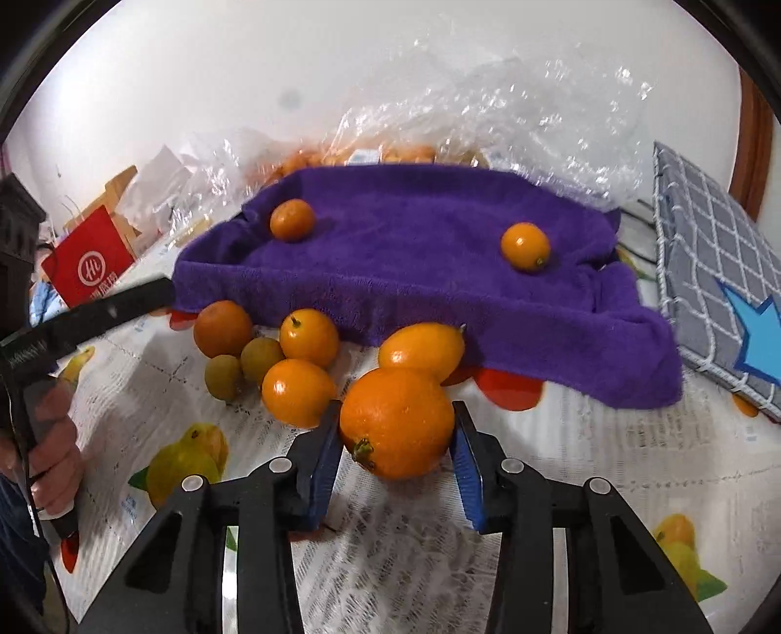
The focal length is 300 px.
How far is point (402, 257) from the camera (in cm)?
21.7
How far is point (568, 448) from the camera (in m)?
0.114
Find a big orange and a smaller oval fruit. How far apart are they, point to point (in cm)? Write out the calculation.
Big orange: at (398, 422), depth ≈ 9.4 cm
Smaller oval fruit: at (422, 346), depth ≈ 13.1 cm
Gap in the image plane ≈ 2.5 cm
Depth gap = 13.1 − 9.4 = 3.7 cm
Distance = √(gap in the image plane² + depth gap²) = √(2.5² + 3.7²) = 4.5 cm
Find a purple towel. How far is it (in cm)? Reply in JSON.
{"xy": [415, 273], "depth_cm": 20.1}
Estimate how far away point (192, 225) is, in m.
0.320
